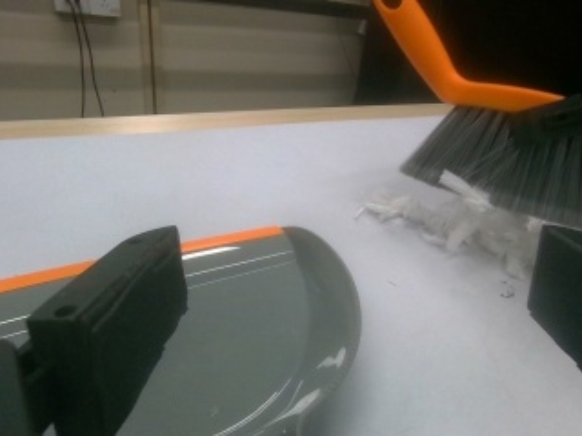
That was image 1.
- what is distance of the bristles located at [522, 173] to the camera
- about 24.5 cm
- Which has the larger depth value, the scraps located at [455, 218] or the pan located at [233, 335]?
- the scraps
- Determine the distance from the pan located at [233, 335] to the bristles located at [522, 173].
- about 20.5 cm
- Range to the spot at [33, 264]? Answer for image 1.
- about 23.3 cm
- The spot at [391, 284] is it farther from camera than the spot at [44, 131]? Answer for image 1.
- no
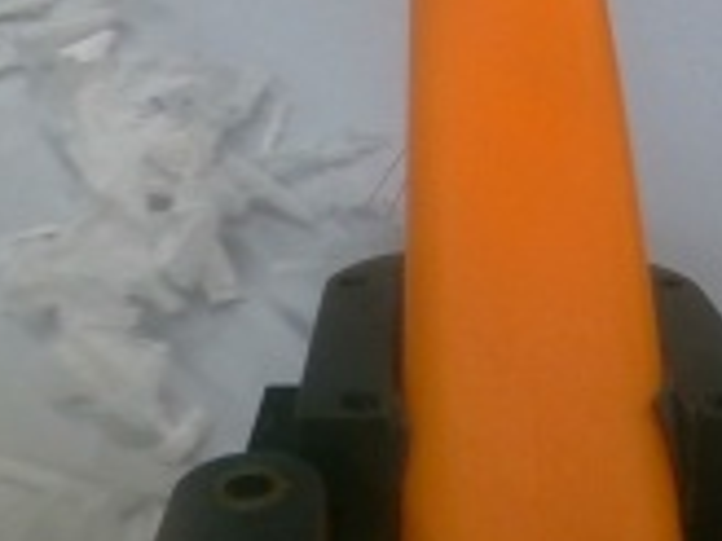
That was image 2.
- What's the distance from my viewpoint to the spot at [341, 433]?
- about 7.8 cm
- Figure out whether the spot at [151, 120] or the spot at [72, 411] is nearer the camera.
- the spot at [72, 411]
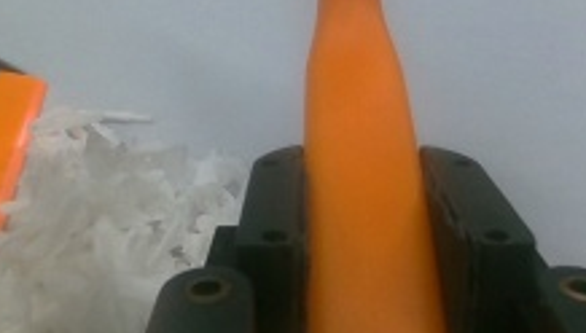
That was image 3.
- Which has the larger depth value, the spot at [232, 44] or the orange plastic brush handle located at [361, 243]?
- the spot at [232, 44]
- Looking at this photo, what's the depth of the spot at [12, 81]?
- about 21.6 cm
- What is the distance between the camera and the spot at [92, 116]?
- about 20.6 cm
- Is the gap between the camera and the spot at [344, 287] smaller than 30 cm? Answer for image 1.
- yes
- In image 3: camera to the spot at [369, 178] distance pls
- about 10.1 cm
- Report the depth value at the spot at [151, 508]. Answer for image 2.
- about 17.2 cm
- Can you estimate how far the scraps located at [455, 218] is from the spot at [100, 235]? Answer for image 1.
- about 27.1 cm
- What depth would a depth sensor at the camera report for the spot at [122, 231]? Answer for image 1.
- about 26.6 cm
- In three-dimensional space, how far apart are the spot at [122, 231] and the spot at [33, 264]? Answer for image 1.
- about 5.2 cm
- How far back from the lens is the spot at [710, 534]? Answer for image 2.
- about 7.5 cm
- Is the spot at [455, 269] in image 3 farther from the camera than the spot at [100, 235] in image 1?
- no
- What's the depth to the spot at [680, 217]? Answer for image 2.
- about 21.2 cm
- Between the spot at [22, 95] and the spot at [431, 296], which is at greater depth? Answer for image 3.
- the spot at [22, 95]
